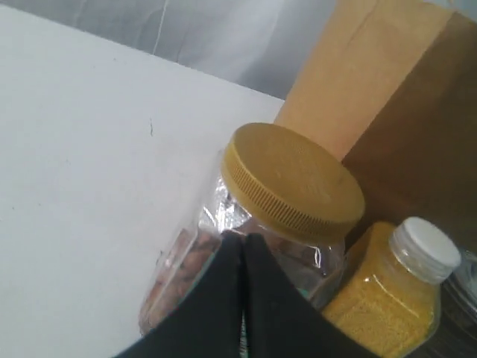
How far ahead of your fingertips is the jar at (253,223), counting only the way the gripper faces? Tell me briefly. 7.1 cm ahead.
The jar at (253,223), left or right of the fingertips, and how much? Tell me briefly. Best guess: 0.7 cm right.
